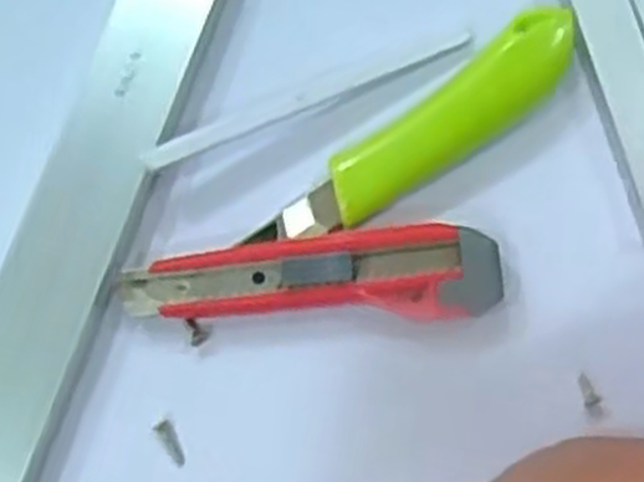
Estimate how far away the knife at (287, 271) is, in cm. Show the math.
Edge pixels: (118, 281), (504, 278)
Physical span parallel to the image plane ≈ 15.6 cm
Apparent span = √((504 − 118)² + (281 − 278)²) = 386 px
Focal length ≈ 990 px
Depth = focal length × physical span ÷ apparent span = 990 × 15.6 ÷ 386 = 40.0 cm
